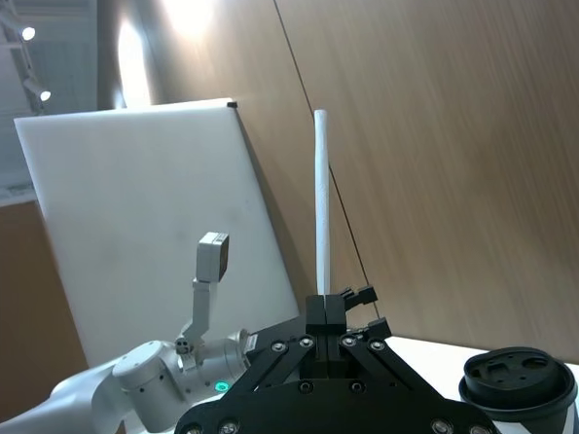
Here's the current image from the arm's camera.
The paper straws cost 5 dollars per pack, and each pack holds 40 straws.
Are the camera and the point at 452,83 separated by more than 950 mm? Write 1 for yes and 0 for no.
0
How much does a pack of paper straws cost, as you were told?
5 dollars
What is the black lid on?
The black lid is on a cup.
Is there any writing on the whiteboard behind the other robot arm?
No, it looks blank
how far is it the point at 225,248 to the cup located at 524,391
~286 mm.
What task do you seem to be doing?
Putting a straw in a cup
Depth check: is the point at 320,314 in front of the cup located at 524,391 from the camera's point of view? Write 1 for yes and 0 for no.
1
